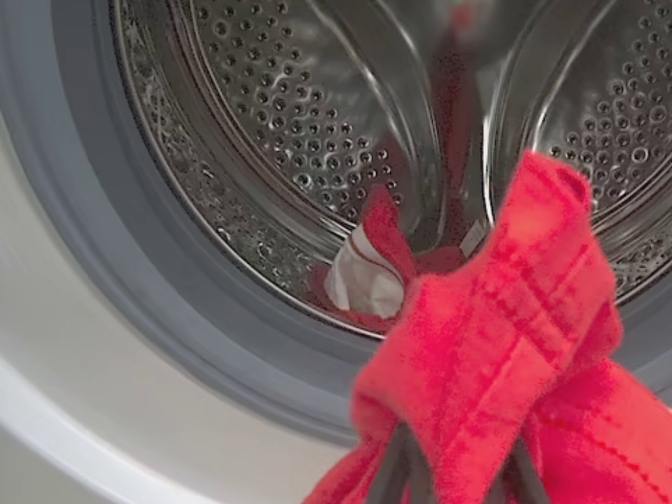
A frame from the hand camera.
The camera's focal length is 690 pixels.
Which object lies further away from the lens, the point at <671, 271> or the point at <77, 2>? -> Farther: the point at <671, 271>
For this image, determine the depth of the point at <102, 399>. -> The point at <102, 399> sits about 29.4 centimetres away.
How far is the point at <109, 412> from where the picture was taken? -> The point at <109, 412> sits about 29.7 centimetres away.
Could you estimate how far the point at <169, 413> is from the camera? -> Maybe 29.4 centimetres.
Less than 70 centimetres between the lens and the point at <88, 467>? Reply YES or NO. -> YES.
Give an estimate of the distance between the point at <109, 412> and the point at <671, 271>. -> I get 25.1 centimetres.
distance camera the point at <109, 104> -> That's 27.1 centimetres.
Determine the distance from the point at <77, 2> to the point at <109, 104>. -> Around 3.8 centimetres.
